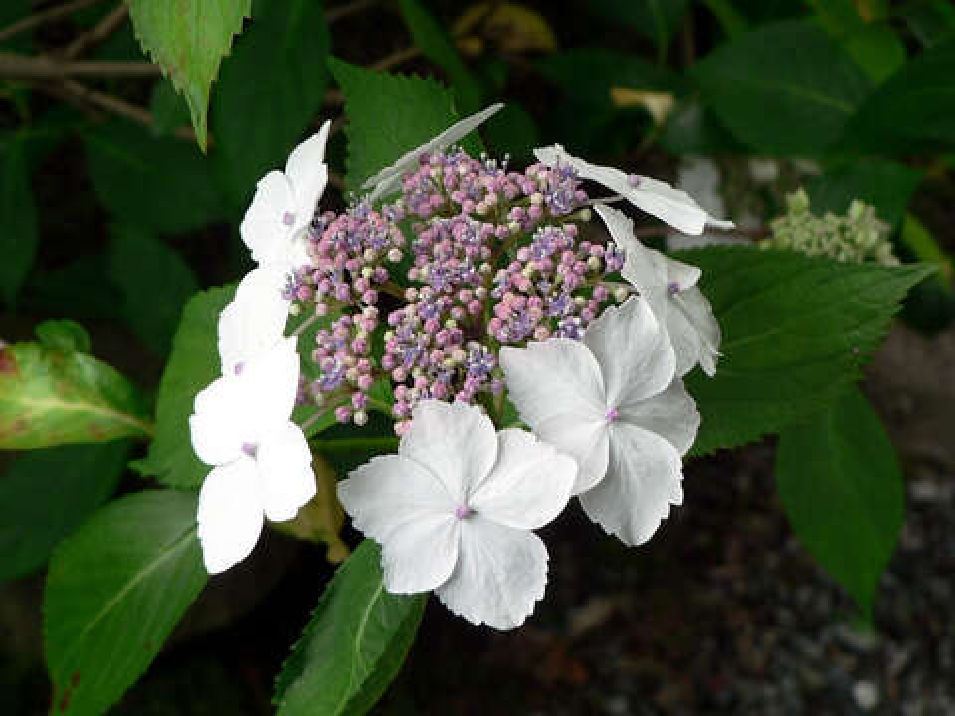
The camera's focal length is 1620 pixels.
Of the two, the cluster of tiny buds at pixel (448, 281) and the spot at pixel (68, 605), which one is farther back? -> spot at pixel (68, 605)
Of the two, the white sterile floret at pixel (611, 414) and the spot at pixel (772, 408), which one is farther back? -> spot at pixel (772, 408)
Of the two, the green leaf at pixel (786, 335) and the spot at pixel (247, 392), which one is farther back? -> green leaf at pixel (786, 335)
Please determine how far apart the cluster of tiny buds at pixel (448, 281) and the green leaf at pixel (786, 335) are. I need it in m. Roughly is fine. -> 0.08
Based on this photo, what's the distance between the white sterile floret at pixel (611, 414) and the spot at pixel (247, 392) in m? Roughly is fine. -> 0.06
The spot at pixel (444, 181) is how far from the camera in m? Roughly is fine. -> 0.30
